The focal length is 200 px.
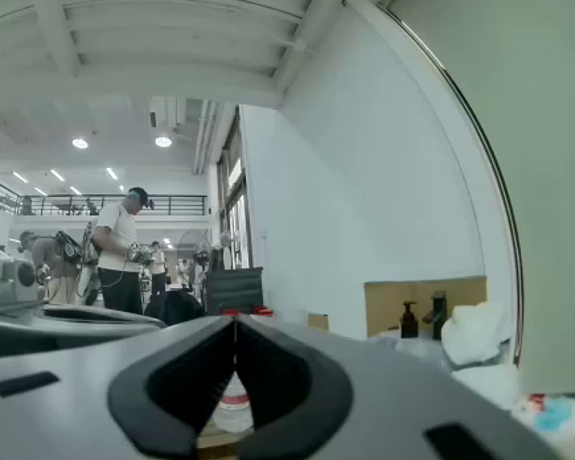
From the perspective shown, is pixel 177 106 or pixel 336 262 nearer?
pixel 336 262

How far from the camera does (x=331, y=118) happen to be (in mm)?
1251

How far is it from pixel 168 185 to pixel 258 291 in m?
5.513

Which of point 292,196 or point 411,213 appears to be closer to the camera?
point 411,213

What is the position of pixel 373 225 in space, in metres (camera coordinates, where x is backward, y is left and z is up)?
(-1.055, -0.453, 0.021)

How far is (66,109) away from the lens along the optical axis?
2.379 m

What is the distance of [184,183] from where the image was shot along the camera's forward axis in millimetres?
5648

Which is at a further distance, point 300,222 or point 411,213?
point 300,222

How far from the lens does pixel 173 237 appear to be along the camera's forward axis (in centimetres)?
543.2

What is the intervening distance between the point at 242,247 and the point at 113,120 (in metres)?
4.762

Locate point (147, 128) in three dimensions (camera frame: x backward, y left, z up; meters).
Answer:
(-4.101, 3.699, 2.799)

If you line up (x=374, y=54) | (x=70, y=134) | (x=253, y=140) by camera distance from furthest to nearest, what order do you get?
(x=70, y=134), (x=253, y=140), (x=374, y=54)

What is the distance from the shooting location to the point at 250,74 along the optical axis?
1534mm

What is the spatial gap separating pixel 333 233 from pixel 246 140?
217.3cm

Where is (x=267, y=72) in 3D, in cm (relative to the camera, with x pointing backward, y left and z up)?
(-157.4, 11.3, 149.7)

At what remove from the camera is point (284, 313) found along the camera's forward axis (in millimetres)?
1459

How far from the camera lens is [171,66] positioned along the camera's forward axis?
3.912ft

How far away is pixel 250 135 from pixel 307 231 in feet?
6.082

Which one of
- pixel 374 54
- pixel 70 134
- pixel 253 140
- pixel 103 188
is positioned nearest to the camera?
pixel 374 54

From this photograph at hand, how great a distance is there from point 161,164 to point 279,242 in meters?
5.339

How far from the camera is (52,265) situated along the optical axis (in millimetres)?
1653

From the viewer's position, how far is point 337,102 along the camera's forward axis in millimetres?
1180

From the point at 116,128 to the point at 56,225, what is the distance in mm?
3623
